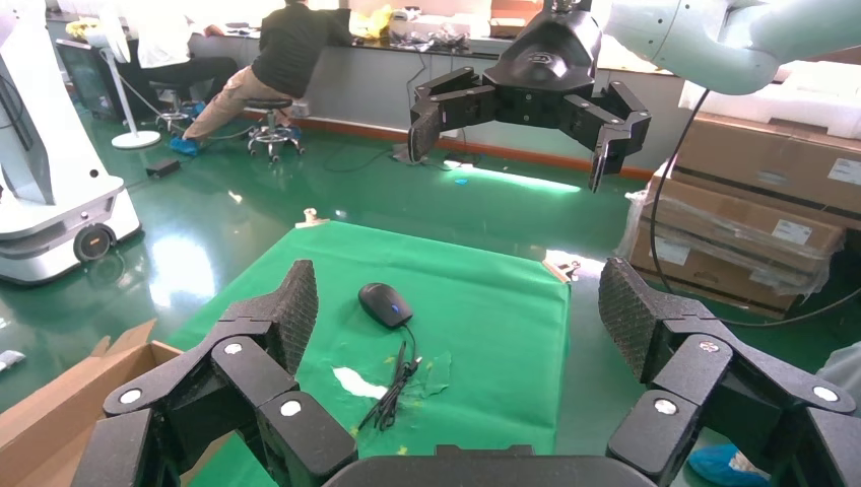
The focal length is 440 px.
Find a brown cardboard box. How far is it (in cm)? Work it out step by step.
Location: (784, 166)
Edges: (766, 203), (785, 126)
Size in the image = sqrt((785 - 766)^2 + (203 - 126)^2) = 79 px
True size ≈ 28.3 cm
Depth = focal length * true size / size in the image = 440 * 28.3 / 79 = 157.6 cm
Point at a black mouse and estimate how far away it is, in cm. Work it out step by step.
Location: (384, 304)
Edges: (372, 317), (396, 292)
Size in the image = sqrt((396 - 372)^2 + (317 - 292)^2) = 35 px
True size ≈ 5.7 cm
Depth = focal length * true size / size in the image = 440 * 5.7 / 35 = 71.7 cm
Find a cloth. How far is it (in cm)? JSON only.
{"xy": [296, 30], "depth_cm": 279.0}
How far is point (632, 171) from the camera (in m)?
2.91
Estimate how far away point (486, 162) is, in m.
3.14
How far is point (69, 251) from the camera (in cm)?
205.2
